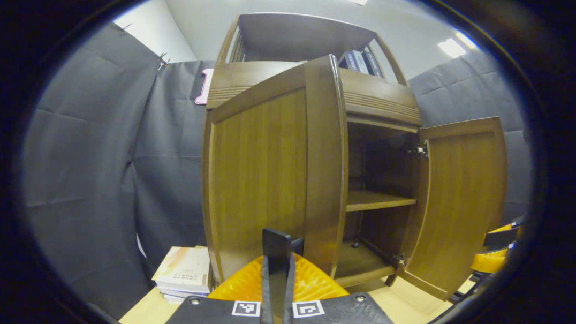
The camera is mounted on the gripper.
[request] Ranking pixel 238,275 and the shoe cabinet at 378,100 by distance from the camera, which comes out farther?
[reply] The shoe cabinet at 378,100.
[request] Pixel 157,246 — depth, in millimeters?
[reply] 562 millimeters.
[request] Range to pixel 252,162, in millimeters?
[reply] 152 millimeters.
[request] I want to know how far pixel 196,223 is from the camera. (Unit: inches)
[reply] 26.4 inches.
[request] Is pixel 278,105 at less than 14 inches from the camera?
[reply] Yes.
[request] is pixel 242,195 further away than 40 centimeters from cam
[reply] No.
